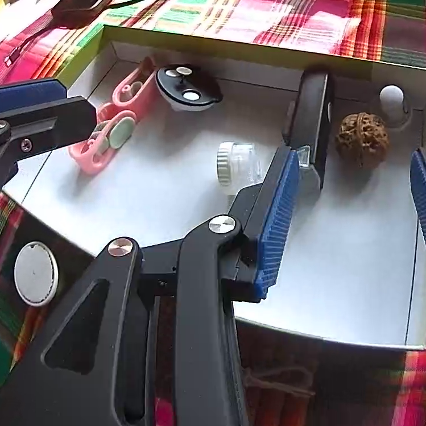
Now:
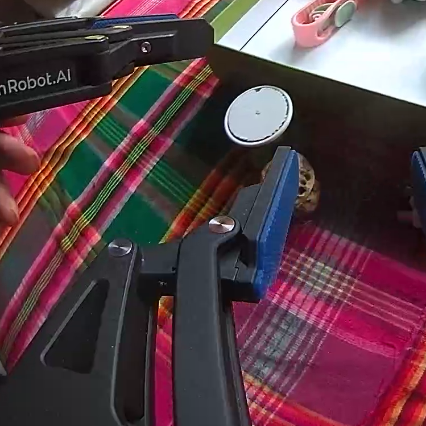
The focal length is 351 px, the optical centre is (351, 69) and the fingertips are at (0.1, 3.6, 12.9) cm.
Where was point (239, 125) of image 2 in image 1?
[24, 284]
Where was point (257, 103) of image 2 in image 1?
[32, 263]
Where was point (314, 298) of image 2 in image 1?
out of view
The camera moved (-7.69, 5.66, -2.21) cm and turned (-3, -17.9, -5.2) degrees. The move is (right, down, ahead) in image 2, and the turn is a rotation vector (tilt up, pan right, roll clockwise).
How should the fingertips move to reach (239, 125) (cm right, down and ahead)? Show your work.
Same point in image 1: (24, 284)
Lens distortion: too large to triangulate
Estimated depth ≈ 15.4 cm
Right of the camera ≈ -5.1 cm
Down from the camera ≈ 2.6 cm
Offset = (right, down, depth) - fingertips = (-5.1, 2.6, 15.4) - (0.1, 3.6, 12.9) = (-5.2, -1.0, 2.5) cm
Is that point where the fingertips would close? no
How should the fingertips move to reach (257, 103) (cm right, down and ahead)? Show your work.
Same point in image 1: (32, 263)
Lens distortion: too large to triangulate
Estimated depth ≈ 16.1 cm
Right of the camera = (x - centre x) * depth / focal length = (257 - 351) * 16.1 / 351 = -4.3 cm
Down from the camera = (y - centre y) * depth / focal length = (103 - 69) * 16.1 / 351 = 1.6 cm
Offset = (right, down, depth) - fingertips = (-4.3, 1.6, 16.1) - (0.1, 3.6, 12.9) = (-4.4, -2.0, 3.2) cm
Is that point where the fingertips would close? no
